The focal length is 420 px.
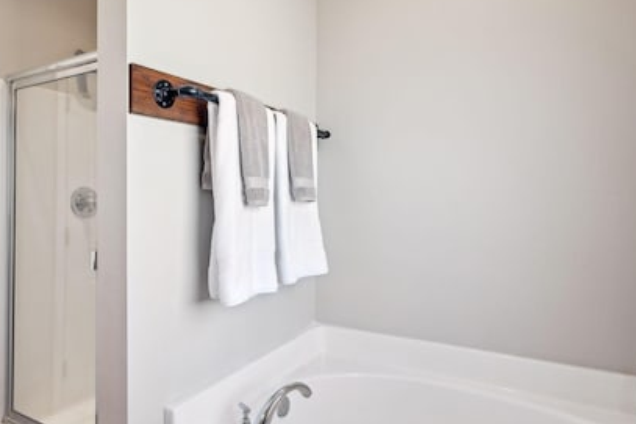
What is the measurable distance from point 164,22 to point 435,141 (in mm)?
1147

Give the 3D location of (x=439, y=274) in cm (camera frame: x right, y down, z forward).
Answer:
(50, 26, 183)

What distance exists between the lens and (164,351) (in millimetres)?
1202

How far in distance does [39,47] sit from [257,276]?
6.11ft

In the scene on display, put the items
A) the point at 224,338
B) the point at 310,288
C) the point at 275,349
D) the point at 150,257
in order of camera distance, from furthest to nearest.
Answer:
the point at 310,288
the point at 275,349
the point at 224,338
the point at 150,257

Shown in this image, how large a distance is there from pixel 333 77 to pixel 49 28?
1587 millimetres

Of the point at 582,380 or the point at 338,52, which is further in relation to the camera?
the point at 338,52

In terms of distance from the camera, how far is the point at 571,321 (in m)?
1.64

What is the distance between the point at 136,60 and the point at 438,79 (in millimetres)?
1217

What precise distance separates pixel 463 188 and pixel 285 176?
0.74 metres

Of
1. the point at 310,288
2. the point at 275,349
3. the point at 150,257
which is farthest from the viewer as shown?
the point at 310,288

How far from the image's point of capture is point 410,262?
1.88m

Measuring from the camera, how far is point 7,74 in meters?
1.98

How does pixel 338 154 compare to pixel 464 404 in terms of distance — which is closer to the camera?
pixel 464 404

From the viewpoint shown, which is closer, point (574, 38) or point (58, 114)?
point (574, 38)

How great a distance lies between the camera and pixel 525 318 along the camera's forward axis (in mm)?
1701

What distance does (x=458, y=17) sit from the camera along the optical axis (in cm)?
177

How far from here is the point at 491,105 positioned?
1724 mm

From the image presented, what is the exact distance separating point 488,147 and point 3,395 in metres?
2.45

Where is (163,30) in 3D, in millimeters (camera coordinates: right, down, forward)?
(-451, -523, 1191)

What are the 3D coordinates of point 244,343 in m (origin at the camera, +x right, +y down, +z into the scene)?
(-0.28, 0.49, 1.56)

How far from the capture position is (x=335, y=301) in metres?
2.05

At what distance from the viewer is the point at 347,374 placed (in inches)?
70.8
